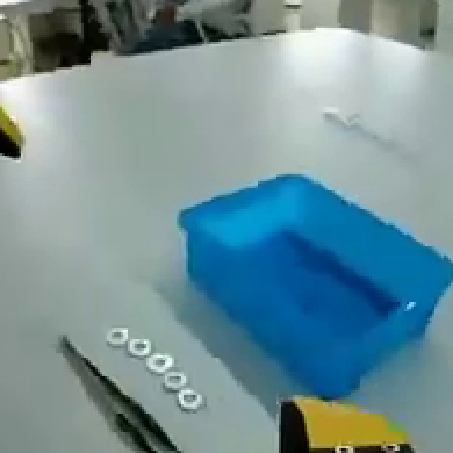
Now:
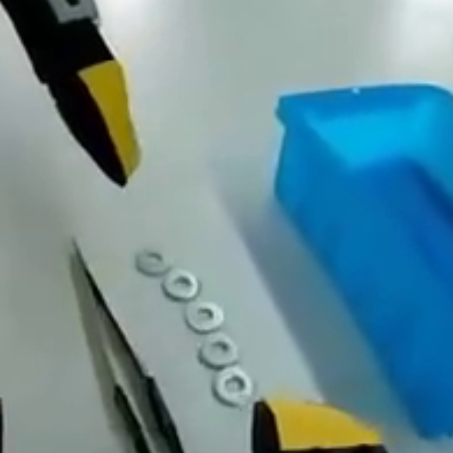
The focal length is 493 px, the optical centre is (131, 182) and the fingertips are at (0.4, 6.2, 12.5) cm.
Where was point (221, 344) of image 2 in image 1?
[175, 377]
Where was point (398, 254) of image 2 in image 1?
[277, 300]
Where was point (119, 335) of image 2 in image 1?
[110, 385]
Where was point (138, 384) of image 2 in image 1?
[129, 410]
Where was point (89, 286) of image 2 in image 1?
[82, 362]
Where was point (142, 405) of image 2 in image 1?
[136, 420]
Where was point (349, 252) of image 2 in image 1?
[247, 305]
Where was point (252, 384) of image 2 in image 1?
[201, 396]
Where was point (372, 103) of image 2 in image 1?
[248, 200]
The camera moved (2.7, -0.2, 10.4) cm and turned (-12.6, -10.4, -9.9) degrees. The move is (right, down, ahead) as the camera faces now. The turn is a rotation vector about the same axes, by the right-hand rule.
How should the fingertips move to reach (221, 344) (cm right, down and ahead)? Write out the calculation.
In image 1: (175, 377)
Lens distortion: too large to triangulate
Depth ≈ 18.5 cm
Right of the camera ≈ 3.6 cm
Down from the camera ≈ 6.4 cm
Offset = (right, down, depth) - fingertips = (3.6, 6.4, 18.5) - (0.4, 6.2, 12.5) = (3.2, 0.2, 6.0) cm
Would the fingertips close on that exact spot? no
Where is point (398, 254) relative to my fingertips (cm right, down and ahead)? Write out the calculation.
In image 1: (277, 300)
Lens distortion: too large to triangulate
Depth ≈ 15.9 cm
Right of the camera ≈ 9.7 cm
Down from the camera ≈ 2.6 cm
Offset = (right, down, depth) - fingertips = (9.7, 2.6, 15.9) - (0.4, 6.2, 12.5) = (9.3, -3.6, 3.4) cm
Would the fingertips close on that exact spot? no
